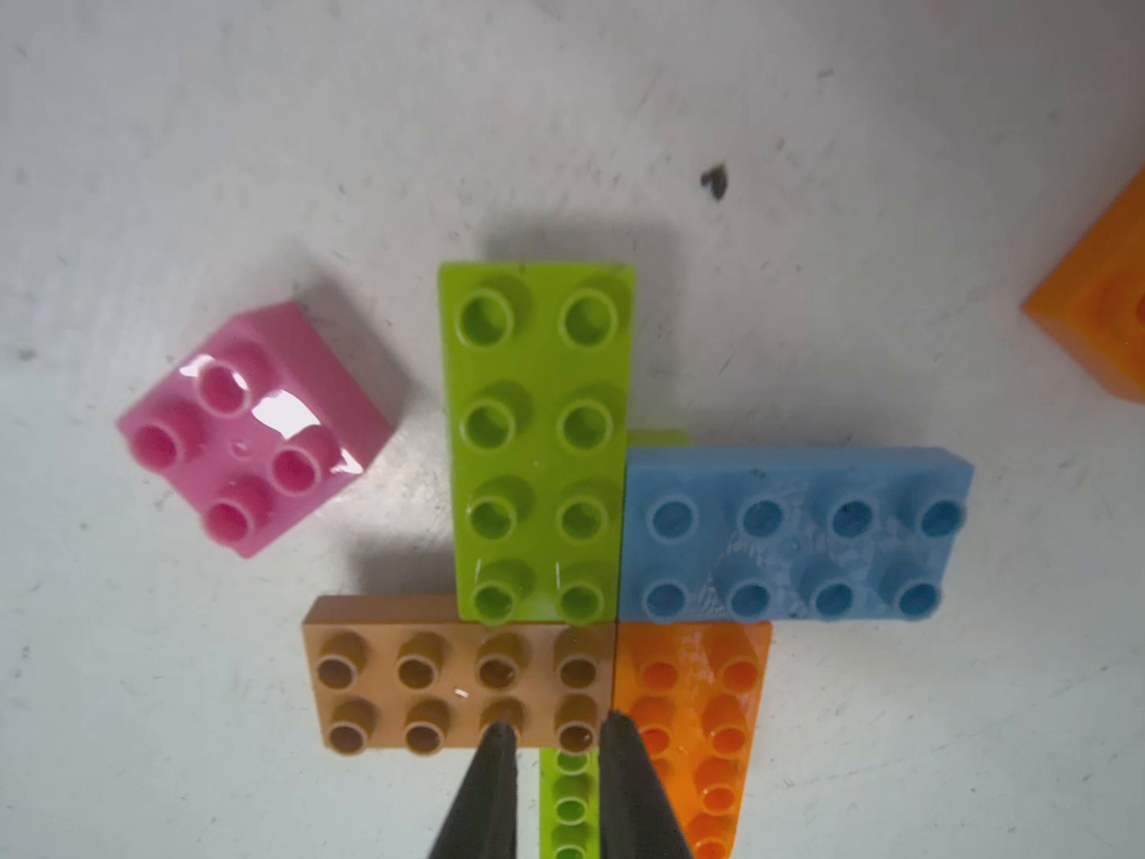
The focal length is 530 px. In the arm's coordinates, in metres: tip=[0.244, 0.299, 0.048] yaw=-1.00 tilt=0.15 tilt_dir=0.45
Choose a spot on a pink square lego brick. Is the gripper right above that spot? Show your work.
Pink square lego brick: pixel (257, 425)
Going straight down, the gripper lands at: (524, 681)
Gap right in the image: about -0.047 m
Gap up in the image: about 0.051 m
Image right, in the arm's axes = (cos(yaw), sin(yaw)) = (cos(-1.00), sin(-1.00)) = (0.540, -0.841)
Image up, in the arm's axes = (-sin(yaw), cos(yaw)) = (0.841, 0.540)
Move = gap right * image right + gap up * image up = -0.047 * (0.540, -0.841) + 0.051 * (0.841, 0.540) = (0.018, 0.067) m
Goal = tip + move = (0.244, 0.299) + (0.018, 0.067) = (0.262, 0.366) m
Length of the move = sqrt(0.018^2 + 0.067^2) = 0.069 m
Lined up (within 0.02 m)? 0.069 >= 0.02, so no
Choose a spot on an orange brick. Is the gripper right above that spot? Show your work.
Orange brick: pixel (1103, 296)
Going straight down, the gripper lands at: (524, 681)
Gap right in the image: about 0.103 m
Gap up in the image: about 0.070 m
Image right, in the arm's axes = (cos(yaw), sin(yaw)) = (cos(-1.00), sin(-1.00)) = (0.540, -0.841)
Image up, in the arm's axes = (-sin(yaw), cos(yaw)) = (0.841, 0.540)
Move = gap right * image right + gap up * image up = 0.103 * (0.540, -0.841) + 0.070 * (0.841, 0.540) = (0.114, -0.049) m
Goal = tip + move = (0.244, 0.299) + (0.114, -0.049) = (0.358, 0.250) m
Length of the move = sqrt(0.114^2 + (-0.049)^2) = 0.124 m
Lined up (within 0.02 m)? 0.124 >= 0.02, so no
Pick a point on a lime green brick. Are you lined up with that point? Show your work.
Lime green brick: pixel (535, 323)
Going straight down, the gripper lands at: (524, 681)
Gap right in the image: about 0.001 m
Gap up in the image: about 0.067 m
Image right, in the arm's axes = (cos(yaw), sin(yaw)) = (cos(-1.00), sin(-1.00)) = (0.540, -0.841)
Image up, in the arm's axes = (-sin(yaw), cos(yaw)) = (0.841, 0.540)
Move = gap right * image right + gap up * image up = 0.001 * (0.540, -0.841) + 0.067 * (0.841, 0.540) = (0.057, 0.035) m
Goal = tip + move = (0.244, 0.299) + (0.057, 0.035) = (0.301, 0.334) m
Length of the move = sqrt(0.057^2 + 0.035^2) = 0.067 m
Lined up (within 0.02 m)? 0.067 >= 0.02, so no
